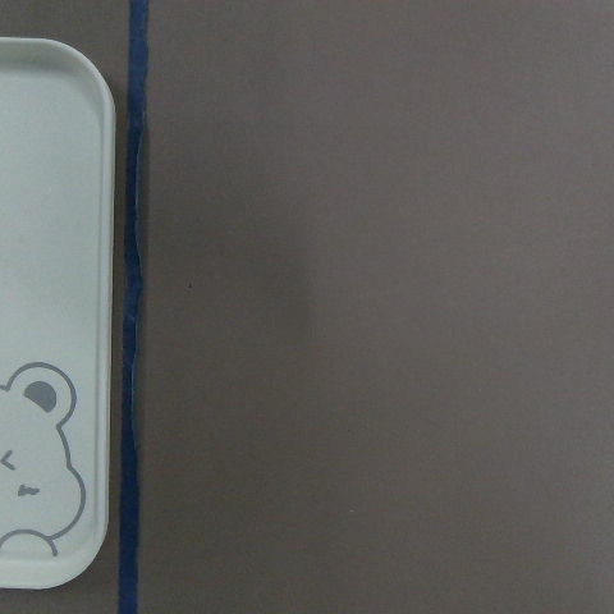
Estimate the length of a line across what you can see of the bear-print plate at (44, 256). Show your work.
Physical size ≈ 27.0 cm
Edge pixels: (47, 40), (47, 587)
Apparent size = 587 − 40 = 547 px
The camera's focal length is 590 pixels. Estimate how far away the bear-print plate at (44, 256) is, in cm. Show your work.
Distance = focal length × physical size / apparent size = 590 × 27.0 / 547 = 29.1 cm
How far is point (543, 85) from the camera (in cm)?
30.2
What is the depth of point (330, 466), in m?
0.311
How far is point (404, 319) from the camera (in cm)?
30.8
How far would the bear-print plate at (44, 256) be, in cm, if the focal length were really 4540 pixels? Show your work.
Distance = focal length × physical size / apparent size = 4540 × 27.0 / 547 = 224.1 cm
